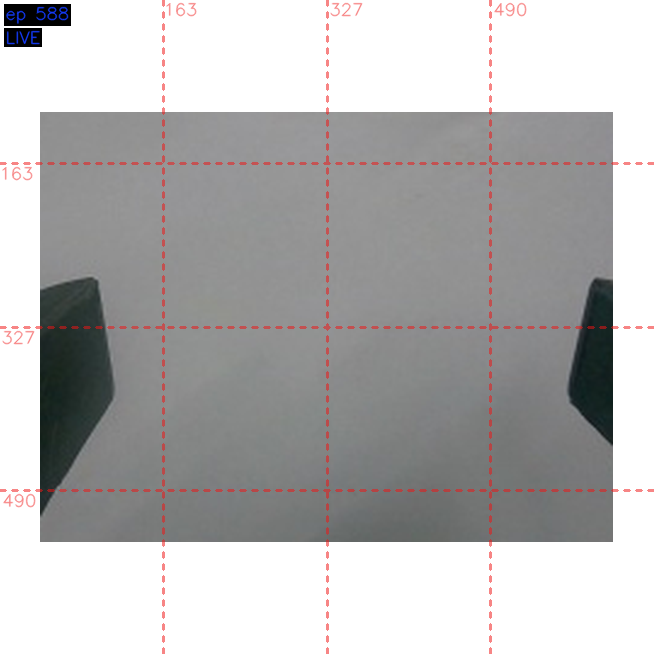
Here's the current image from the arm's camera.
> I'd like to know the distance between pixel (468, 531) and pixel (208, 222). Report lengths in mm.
158 mm
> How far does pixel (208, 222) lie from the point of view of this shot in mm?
223 mm
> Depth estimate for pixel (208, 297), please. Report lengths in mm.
192 mm
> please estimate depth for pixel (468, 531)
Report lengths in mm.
128 mm
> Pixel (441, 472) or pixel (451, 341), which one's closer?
pixel (441, 472)
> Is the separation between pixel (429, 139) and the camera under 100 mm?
no
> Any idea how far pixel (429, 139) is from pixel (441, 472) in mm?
162 mm
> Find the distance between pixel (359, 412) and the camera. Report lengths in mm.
153 mm
